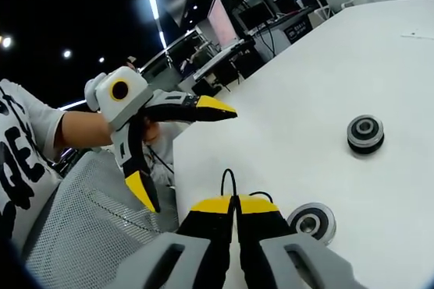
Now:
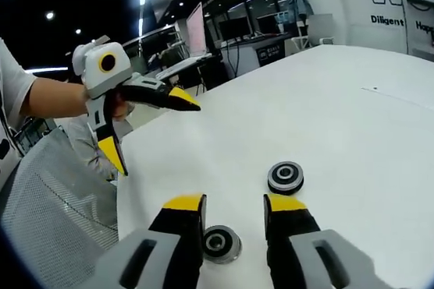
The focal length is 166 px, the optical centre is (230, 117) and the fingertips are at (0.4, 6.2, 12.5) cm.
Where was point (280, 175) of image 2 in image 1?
[361, 130]
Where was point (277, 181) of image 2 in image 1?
[358, 137]
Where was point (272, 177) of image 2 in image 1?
[353, 134]
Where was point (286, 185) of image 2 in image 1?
[368, 140]
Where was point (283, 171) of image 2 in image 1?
[363, 126]
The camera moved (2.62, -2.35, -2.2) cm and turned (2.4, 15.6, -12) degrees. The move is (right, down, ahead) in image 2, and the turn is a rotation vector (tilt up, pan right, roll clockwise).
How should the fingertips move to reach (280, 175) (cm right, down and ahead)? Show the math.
Match in image 1: (361, 130)
Lens distortion: too large to triangulate
Depth ≈ 17.1 cm
Right of the camera ≈ 5.6 cm
Down from the camera ≈ 6.5 cm
Offset = (right, down, depth) − fingertips = (5.6, 6.5, 17.1) − (0.4, 6.2, 12.5) = (5.2, 0.3, 4.6) cm
Between the fingers? no
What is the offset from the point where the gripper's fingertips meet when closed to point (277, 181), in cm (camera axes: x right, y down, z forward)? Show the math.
Match in image 1: (358, 137)
Lens distortion: too large to triangulate
Depth ≈ 17.0 cm
Right of the camera ≈ 5.3 cm
Down from the camera ≈ 7.1 cm
Offset = (right, down, depth) − fingertips = (5.3, 7.1, 17.0) − (0.4, 6.2, 12.5) = (4.9, 0.9, 4.5) cm
Between the fingers? no
